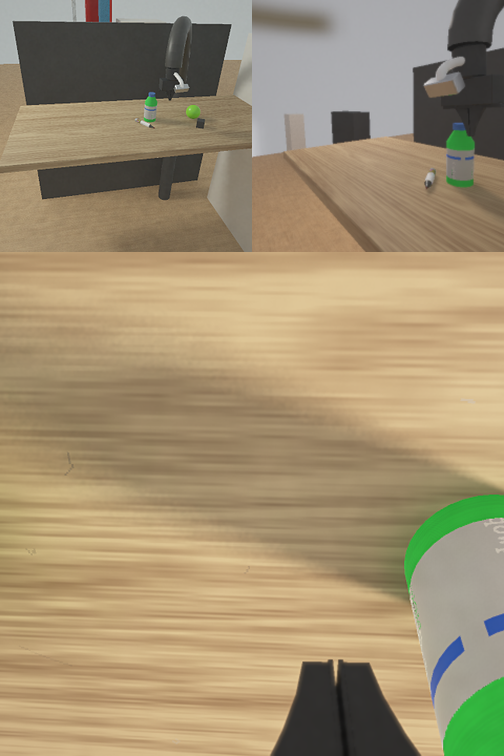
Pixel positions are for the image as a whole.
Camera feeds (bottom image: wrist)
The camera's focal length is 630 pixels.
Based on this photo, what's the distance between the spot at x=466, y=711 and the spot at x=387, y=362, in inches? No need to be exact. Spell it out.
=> four inches
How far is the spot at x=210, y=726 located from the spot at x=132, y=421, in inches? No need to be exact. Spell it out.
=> six inches
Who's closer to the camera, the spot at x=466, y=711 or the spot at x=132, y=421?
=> the spot at x=466, y=711
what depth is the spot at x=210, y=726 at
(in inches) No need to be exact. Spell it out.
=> eleven inches
